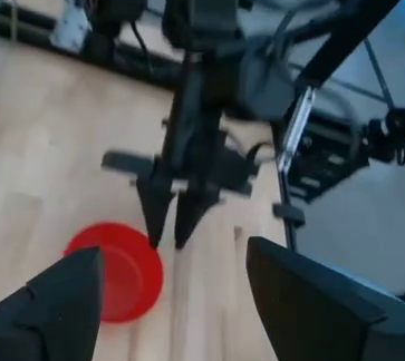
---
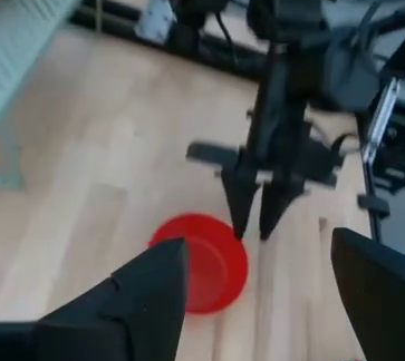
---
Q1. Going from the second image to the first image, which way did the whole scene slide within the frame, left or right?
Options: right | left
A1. left

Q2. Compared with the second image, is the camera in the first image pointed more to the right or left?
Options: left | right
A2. right

